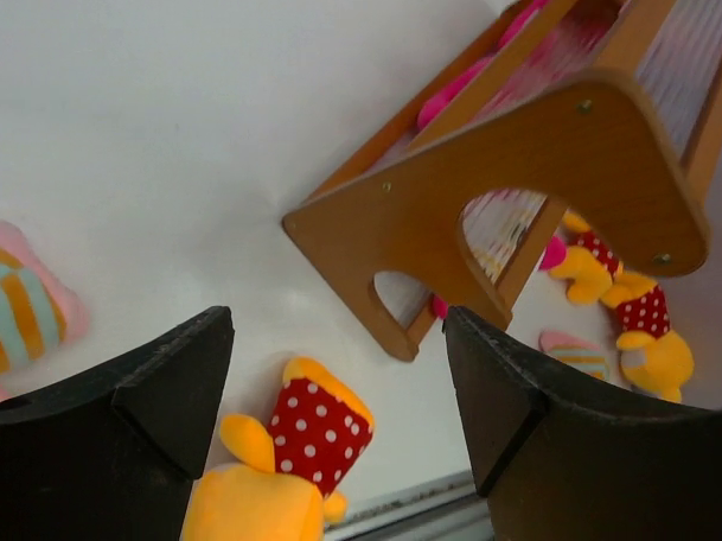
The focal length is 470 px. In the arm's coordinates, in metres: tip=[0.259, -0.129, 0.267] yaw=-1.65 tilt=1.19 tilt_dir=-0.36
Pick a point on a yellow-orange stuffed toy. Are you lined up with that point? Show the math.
Yellow-orange stuffed toy: at (275, 496)
Spot straight below the gripper: (163, 343)
Gap right in the picture ≈ 0.070 m
Gap up in the picture ≈ -0.106 m
Picture right, in the arm's axes = (cos(yaw), sin(yaw)) = (cos(-1.65), sin(-1.65)) = (-0.079, -0.997)
Picture up, in the arm's axes = (-sin(yaw), cos(yaw)) = (0.997, -0.079)
Move = gap right × picture right + gap up × picture up = 0.070 × (-0.079, -0.997) + (-0.106) × (0.997, -0.079) = (-0.111, -0.061) m
New position = tip + move = (0.259, -0.129) + (-0.111, -0.061) = (0.148, -0.190) m
Length of the move = √((-0.111)² + (-0.061)²) = 0.127 m
Lined up (within 0.02 m)? 0.127 ≥ 0.02, so no
